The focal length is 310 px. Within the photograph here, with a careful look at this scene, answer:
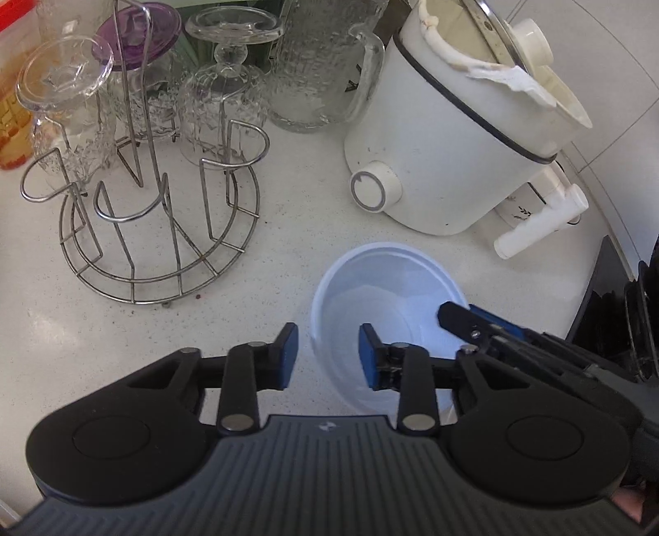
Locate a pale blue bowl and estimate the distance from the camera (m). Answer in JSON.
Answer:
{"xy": [387, 297], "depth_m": 0.236}

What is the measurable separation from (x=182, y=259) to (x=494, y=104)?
0.23 meters

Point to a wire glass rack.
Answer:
(161, 230)

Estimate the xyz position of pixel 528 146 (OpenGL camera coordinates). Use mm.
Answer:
(133, 75, -165)

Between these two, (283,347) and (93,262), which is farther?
(93,262)

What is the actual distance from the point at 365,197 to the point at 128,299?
0.636 ft

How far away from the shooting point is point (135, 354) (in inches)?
6.46

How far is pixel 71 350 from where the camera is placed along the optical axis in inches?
5.78

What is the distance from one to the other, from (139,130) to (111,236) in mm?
80

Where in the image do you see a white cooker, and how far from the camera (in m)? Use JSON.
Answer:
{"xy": [453, 136], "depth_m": 0.180}

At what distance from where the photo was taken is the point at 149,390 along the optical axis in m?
0.06

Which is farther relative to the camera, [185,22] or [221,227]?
[221,227]

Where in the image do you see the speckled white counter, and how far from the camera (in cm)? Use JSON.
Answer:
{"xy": [288, 198], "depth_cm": 25.2}

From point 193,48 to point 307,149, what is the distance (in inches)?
6.10

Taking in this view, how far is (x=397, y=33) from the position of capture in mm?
184

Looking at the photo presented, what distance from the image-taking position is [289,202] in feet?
0.82

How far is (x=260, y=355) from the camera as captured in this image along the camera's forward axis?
10.2cm

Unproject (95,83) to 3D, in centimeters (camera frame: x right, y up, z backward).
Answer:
(-11.9, 9.0, -10.4)

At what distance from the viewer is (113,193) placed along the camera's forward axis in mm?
200

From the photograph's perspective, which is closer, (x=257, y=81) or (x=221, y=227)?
(x=257, y=81)

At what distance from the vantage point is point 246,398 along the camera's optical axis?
0.07 meters
